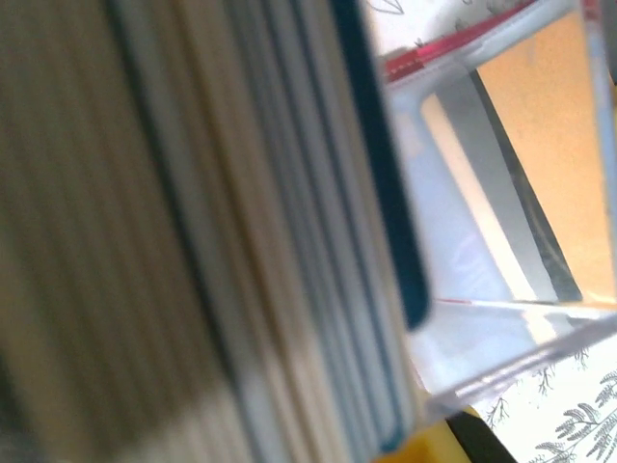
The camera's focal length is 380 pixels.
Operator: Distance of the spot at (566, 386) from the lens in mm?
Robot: The camera is 145 mm from the spot at (566, 386).
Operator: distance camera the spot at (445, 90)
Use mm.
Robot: 117 mm from the camera.
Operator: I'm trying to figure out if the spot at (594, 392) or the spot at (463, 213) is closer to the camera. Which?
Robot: The spot at (463, 213) is nearer.
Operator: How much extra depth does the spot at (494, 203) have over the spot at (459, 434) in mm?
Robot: Close to 68 mm.
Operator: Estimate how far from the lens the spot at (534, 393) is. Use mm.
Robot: 136 mm.
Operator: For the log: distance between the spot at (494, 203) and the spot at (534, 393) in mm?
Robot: Around 73 mm.
